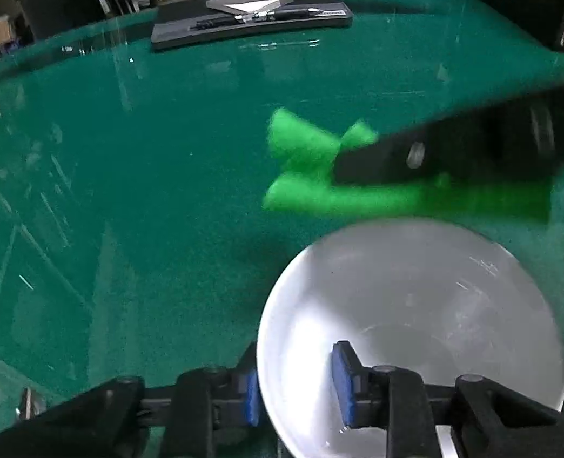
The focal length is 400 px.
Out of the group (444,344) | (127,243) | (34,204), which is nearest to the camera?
(444,344)

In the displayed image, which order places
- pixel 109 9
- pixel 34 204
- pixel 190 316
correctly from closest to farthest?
pixel 190 316 → pixel 34 204 → pixel 109 9

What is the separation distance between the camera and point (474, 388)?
0.08 meters

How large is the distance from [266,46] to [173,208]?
0.22 meters

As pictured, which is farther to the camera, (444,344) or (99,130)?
(99,130)

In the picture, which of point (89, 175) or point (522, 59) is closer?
point (89, 175)

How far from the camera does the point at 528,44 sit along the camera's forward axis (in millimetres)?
399

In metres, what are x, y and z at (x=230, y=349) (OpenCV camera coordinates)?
(-0.025, 0.057, 0.182)

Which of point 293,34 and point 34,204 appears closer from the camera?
point 34,204

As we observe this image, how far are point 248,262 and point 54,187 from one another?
168 mm

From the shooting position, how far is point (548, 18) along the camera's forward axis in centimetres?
37.7

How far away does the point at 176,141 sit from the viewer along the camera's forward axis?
282 mm

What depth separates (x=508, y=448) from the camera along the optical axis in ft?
0.18

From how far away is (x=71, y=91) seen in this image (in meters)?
0.35

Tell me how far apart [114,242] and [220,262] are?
70 mm

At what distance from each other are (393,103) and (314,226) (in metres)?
0.14

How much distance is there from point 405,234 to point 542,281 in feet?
0.38

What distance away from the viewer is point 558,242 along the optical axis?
8.31 inches

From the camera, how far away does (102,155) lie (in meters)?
0.28

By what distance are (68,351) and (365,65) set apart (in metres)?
0.33

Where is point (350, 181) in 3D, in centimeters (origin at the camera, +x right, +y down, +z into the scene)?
(2.4, -1.7, 14.0)

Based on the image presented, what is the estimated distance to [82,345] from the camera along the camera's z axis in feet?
0.61

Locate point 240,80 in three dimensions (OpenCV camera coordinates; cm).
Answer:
(-3.7, -13.0, 33.2)
